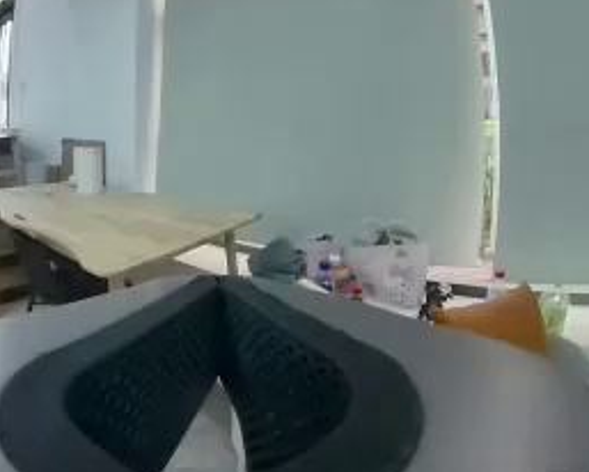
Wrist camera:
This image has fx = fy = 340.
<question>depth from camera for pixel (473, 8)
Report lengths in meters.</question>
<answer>about 1.07m</answer>
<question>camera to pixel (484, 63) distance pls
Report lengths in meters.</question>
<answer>about 1.15m</answer>
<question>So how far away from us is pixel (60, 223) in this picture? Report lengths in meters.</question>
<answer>about 1.11m</answer>
